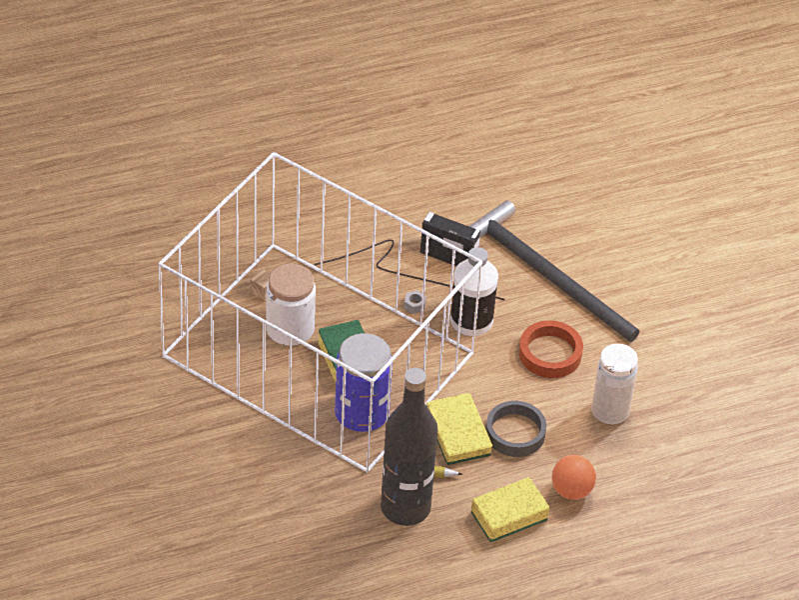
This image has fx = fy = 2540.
**Question:** From this vantage point, how far off is the bottle at <409, 455>? (in meters) Return JSON.
**Answer:** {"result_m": 3.65}

**Question:** If I'm looking through this camera, how far away is the jar at <291, 303>? (in meters) Return JSON.
**Answer:** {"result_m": 3.92}

**Question:** How far from the camera would you say the block at <260, 284> is? (in meters) Return JSON.
**Answer:** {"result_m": 4.04}

**Question:** depth from camera for the ball at <573, 477>
(in meters) Return JSON.
**Answer:** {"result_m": 3.77}

**Question:** distance camera the spot at <759, 365>
(in meters) Return JSON.
**Answer:** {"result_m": 4.01}

**Question:** depth from camera for the spot at <483, 327>
(in meters) Return JSON.
**Answer:** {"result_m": 4.02}

